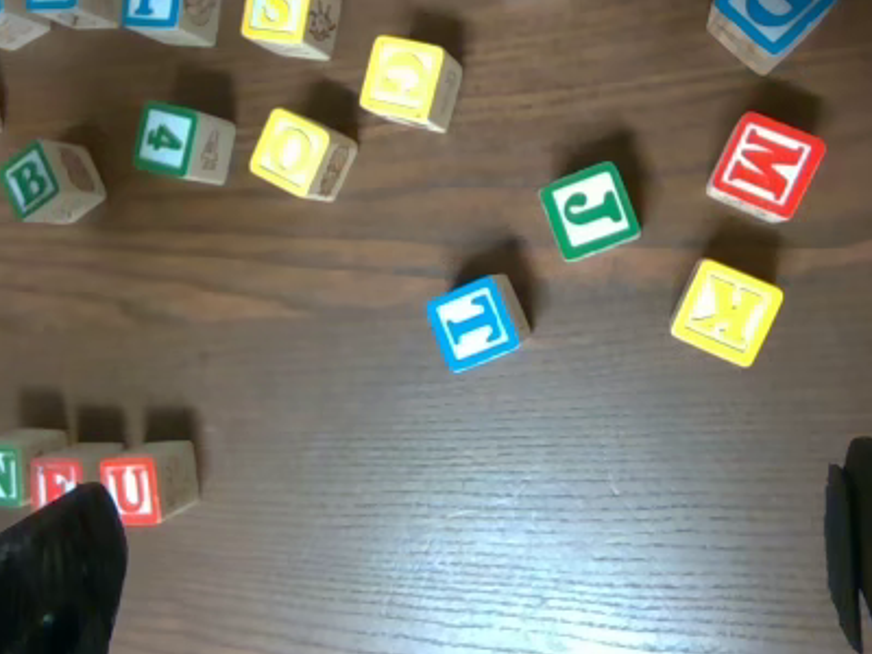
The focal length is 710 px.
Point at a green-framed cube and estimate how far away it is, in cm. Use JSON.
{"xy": [589, 212], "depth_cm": 26.4}
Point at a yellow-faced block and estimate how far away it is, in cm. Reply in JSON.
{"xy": [731, 301], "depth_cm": 25.0}
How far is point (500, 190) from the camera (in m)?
0.30
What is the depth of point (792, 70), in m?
0.27
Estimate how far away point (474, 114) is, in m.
0.31
